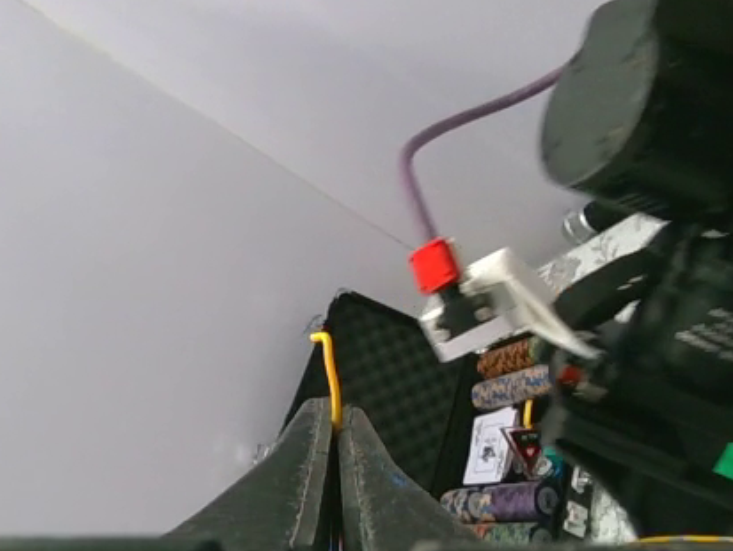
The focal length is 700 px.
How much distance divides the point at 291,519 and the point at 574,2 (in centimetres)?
76.1

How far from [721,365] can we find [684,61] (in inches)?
4.45

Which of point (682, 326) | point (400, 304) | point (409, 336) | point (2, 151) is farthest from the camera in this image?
point (400, 304)

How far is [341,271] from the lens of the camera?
99.4 centimetres

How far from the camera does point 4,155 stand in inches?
31.74

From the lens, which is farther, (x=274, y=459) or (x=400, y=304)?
(x=400, y=304)

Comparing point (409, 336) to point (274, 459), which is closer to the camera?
point (274, 459)

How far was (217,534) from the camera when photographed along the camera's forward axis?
75 mm

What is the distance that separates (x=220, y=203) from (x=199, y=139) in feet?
0.316

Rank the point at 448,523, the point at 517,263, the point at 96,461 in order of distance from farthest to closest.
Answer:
the point at 96,461
the point at 517,263
the point at 448,523

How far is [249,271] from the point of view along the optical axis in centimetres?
91.6

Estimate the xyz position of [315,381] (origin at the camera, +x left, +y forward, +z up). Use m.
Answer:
(0.063, 0.846, -0.130)

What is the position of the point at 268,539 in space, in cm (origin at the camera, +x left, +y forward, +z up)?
(1.1, 7.4, -2.9)

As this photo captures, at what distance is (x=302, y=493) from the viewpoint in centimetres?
9.0

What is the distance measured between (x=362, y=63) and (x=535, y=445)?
48.5 cm

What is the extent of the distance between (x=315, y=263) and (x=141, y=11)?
384 millimetres

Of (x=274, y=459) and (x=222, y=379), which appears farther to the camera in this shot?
(x=222, y=379)

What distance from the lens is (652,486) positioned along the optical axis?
25.1 cm

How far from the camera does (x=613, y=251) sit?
858 millimetres

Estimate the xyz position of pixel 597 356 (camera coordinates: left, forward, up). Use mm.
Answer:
(-89, 271, -32)

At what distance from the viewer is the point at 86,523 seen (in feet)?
2.275

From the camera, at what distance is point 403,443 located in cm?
85.7

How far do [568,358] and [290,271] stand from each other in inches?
27.40
